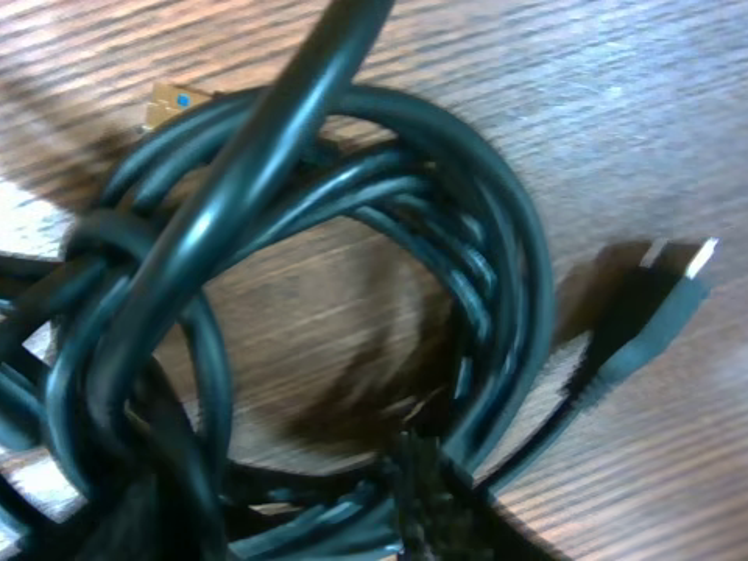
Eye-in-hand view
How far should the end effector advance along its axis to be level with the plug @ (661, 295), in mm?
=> Looks like 45 mm.
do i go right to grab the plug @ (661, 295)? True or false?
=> True
